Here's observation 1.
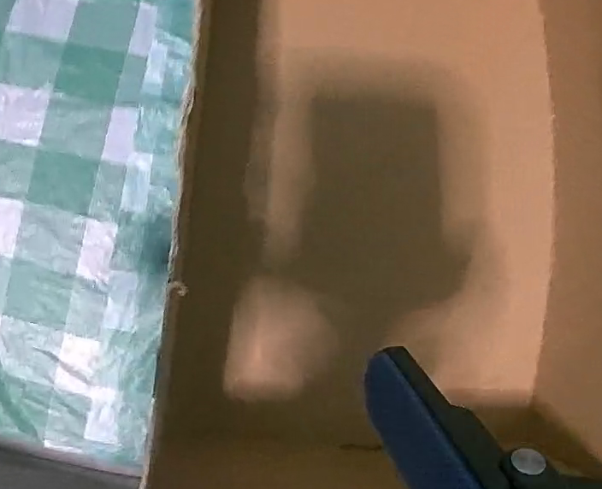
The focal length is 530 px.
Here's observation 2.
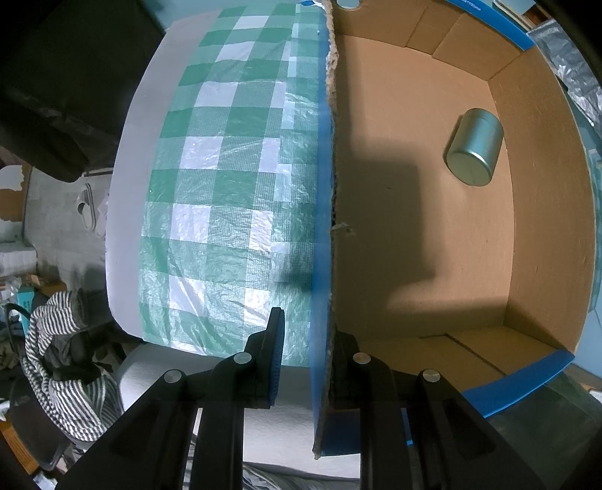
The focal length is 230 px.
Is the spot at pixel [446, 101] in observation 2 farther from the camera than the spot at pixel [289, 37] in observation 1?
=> No
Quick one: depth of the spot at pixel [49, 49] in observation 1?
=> Approx. 9in
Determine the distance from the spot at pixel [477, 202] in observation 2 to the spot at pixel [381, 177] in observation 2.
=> Approx. 4in
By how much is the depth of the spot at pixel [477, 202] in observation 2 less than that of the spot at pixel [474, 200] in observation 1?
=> 5in
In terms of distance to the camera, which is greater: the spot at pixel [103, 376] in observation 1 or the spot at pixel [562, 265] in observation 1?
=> The spot at pixel [562, 265] in observation 1
